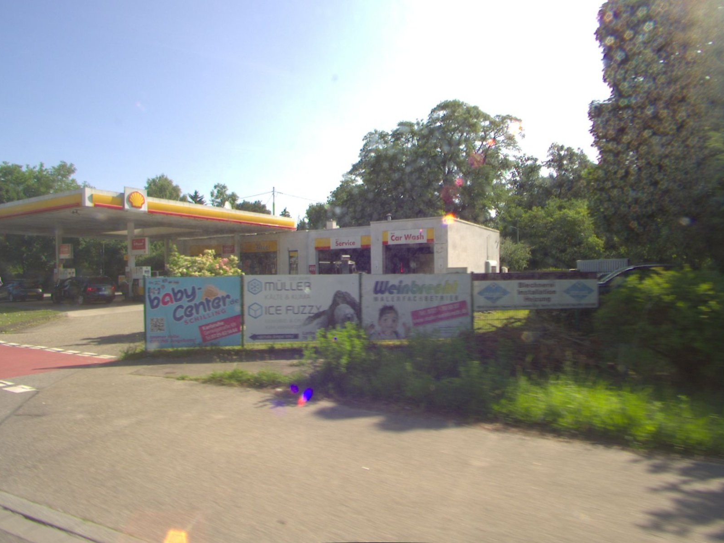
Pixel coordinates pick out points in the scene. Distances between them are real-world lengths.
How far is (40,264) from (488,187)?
49701mm

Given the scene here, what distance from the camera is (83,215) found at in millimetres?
25567

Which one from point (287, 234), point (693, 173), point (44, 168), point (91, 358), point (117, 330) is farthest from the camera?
point (44, 168)

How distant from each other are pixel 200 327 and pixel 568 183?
73310 mm

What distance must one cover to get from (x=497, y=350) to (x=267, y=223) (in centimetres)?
2744

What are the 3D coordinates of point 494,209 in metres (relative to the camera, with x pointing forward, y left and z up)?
(58.51, -17.60, 7.93)

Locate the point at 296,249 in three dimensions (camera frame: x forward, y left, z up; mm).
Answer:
(33908, 4977, 1634)

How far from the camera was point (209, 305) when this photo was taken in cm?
929

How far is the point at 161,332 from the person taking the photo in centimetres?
919

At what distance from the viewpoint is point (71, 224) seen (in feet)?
98.4

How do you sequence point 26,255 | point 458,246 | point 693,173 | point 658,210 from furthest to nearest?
point 26,255, point 458,246, point 658,210, point 693,173

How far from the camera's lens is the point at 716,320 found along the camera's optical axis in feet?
16.8

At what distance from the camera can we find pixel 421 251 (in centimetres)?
2932

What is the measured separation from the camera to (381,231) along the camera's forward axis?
27.9 metres

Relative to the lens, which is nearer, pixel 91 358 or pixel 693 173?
pixel 91 358

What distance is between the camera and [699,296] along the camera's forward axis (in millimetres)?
5289

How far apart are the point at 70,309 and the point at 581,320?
22.9m

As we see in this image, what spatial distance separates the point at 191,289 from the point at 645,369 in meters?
8.44

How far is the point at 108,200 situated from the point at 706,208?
2410 centimetres

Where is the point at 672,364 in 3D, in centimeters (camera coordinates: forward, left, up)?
(629, -451, -130)

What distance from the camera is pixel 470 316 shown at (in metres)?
9.72

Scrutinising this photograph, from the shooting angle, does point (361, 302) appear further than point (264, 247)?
No

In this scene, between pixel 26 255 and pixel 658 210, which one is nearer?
pixel 658 210
